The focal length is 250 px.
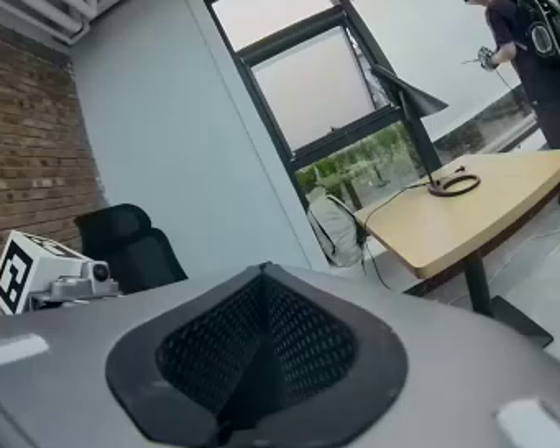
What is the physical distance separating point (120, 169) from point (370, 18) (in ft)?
6.96

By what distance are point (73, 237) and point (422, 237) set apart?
5.163ft

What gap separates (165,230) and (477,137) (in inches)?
92.96

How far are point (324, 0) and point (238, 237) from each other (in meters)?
1.84

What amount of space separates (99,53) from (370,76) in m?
2.06

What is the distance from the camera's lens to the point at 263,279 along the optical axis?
0.373 ft

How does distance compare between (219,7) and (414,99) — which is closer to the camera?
(414,99)

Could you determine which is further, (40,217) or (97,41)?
(97,41)

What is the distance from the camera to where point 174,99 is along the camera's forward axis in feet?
4.30

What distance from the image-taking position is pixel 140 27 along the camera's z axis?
3.887 feet

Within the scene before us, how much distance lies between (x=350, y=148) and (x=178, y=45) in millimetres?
1385

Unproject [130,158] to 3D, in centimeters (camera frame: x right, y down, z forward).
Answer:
(-97.4, -38.0, 141.2)

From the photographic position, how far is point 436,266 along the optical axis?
1.713 feet

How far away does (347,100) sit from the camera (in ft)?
5.38

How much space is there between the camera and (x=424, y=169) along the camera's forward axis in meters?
1.68

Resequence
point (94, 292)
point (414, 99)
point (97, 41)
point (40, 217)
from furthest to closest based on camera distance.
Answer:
point (97, 41) > point (40, 217) > point (414, 99) > point (94, 292)

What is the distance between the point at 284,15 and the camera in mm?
1409

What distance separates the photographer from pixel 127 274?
0.91m

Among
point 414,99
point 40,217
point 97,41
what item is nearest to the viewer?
point 414,99

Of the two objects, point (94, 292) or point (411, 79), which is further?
point (411, 79)

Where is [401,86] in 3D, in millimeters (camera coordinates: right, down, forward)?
(434, -448, 722)

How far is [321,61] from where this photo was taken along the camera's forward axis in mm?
1558

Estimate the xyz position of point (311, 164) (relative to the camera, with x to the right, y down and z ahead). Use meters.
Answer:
(0.213, -0.387, 1.627)
